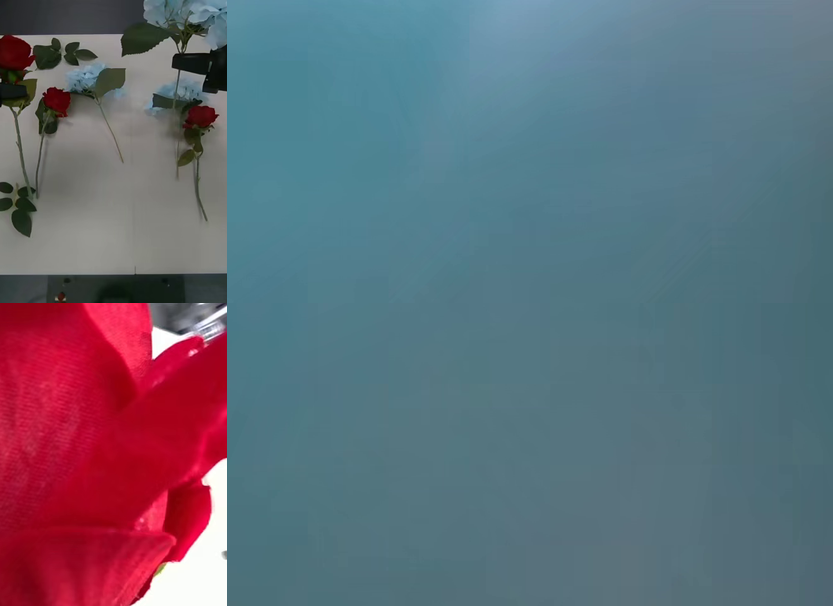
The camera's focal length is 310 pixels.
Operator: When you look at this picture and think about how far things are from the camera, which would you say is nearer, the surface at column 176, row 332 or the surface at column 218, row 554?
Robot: The surface at column 218, row 554
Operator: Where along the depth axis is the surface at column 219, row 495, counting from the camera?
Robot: 83.2 cm
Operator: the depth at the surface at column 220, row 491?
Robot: 84.4 cm
